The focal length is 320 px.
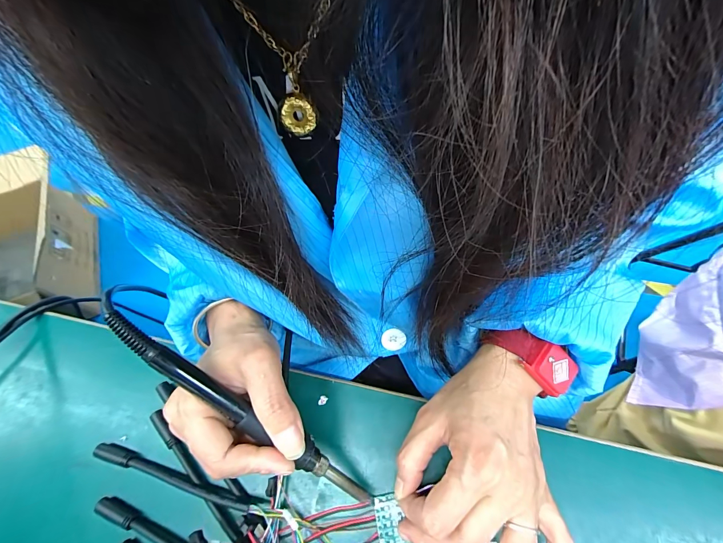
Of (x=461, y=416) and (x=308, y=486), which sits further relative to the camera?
(x=308, y=486)

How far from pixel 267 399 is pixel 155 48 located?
0.174 m

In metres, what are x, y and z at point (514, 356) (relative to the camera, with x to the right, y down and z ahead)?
(0.110, 0.061, 0.228)

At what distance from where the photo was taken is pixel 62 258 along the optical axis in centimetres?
114.2

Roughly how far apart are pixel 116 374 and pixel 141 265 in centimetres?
144.0

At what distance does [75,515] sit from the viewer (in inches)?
9.93

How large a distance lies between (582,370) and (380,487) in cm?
16.9

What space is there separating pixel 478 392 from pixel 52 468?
1.156 feet

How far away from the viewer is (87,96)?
103 mm

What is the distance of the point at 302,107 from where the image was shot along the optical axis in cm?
14.9

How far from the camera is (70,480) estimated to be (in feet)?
0.865

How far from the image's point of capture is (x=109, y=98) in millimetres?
108

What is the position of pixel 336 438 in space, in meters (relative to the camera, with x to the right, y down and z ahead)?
(-0.020, 0.136, 0.260)

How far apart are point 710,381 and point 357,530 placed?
607mm

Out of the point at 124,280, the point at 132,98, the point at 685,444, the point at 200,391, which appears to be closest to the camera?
the point at 132,98

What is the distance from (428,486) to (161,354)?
191 mm

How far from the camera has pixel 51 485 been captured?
262mm

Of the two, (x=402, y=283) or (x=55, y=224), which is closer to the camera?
(x=402, y=283)

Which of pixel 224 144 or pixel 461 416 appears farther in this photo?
pixel 461 416

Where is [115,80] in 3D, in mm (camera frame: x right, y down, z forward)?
(-84, -65, 109)

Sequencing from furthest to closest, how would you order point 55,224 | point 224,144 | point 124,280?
1. point 124,280
2. point 55,224
3. point 224,144

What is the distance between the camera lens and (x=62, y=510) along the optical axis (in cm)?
25.4

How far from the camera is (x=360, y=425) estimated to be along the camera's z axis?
26.2 cm
